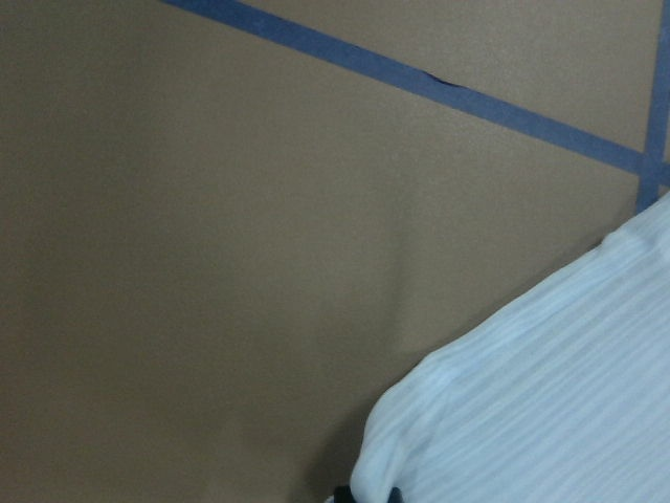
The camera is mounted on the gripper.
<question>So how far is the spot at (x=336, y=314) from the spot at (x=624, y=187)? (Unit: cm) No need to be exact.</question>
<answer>13 cm.</answer>
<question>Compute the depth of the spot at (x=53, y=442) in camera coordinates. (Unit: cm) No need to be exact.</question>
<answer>15 cm.</answer>
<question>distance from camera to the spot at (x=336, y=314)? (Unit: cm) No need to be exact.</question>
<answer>17 cm.</answer>
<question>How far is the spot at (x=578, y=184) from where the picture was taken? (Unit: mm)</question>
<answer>190 mm.</answer>
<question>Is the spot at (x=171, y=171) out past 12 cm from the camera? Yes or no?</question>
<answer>Yes.</answer>
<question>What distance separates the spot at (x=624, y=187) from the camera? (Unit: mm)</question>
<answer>194 mm.</answer>
